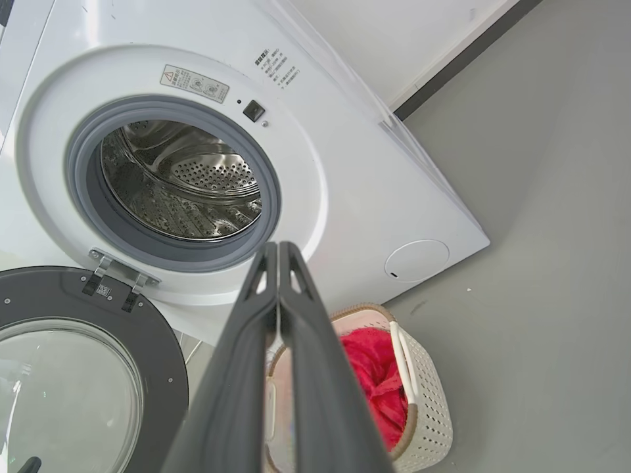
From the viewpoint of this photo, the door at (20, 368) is 41 cm away.
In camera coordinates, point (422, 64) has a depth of 93 cm.
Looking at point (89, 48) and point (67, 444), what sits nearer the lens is point (89, 48).
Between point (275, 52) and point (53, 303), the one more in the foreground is point (275, 52).
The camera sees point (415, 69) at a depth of 94 cm.
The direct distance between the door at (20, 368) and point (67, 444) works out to 13 cm.
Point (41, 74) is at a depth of 34 cm.
